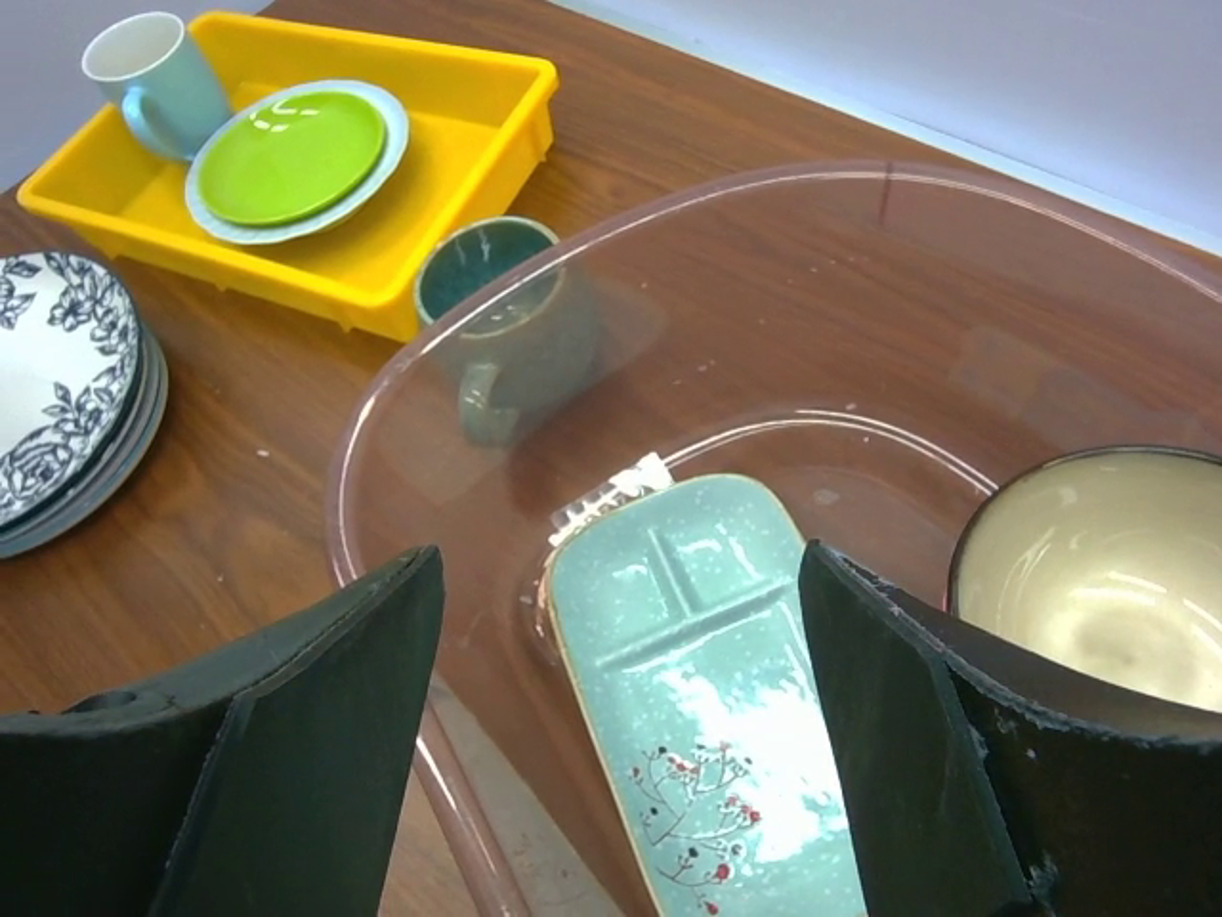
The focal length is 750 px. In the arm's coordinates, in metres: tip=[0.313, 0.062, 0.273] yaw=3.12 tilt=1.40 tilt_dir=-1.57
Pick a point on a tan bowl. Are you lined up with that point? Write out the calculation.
Tan bowl: pixel (1089, 562)
Spot straight below the gripper: (698, 761)
Gap right in the picture ≈ 0.163 m
Gap up in the picture ≈ 0.058 m
Picture right, in the arm's axes = (cos(yaw), sin(yaw)) = (cos(3.12), sin(3.12)) = (-1.000, 0.022)
Picture up, in the arm's axes = (-sin(yaw), cos(yaw)) = (-0.022, -1.000)
Move = gap right × picture right + gap up × picture up = 0.163 × (-1.000, 0.022) + 0.058 × (-0.022, -1.000) = (-0.164, -0.054) m
New position = tip + move = (0.313, 0.062) + (-0.164, -0.054) = (0.149, 0.008) m
Length of the move = √((-0.164)² + (-0.054)²) = 0.173 m
Lined up (within 0.02 m)? 0.173 ≥ 0.02, so no
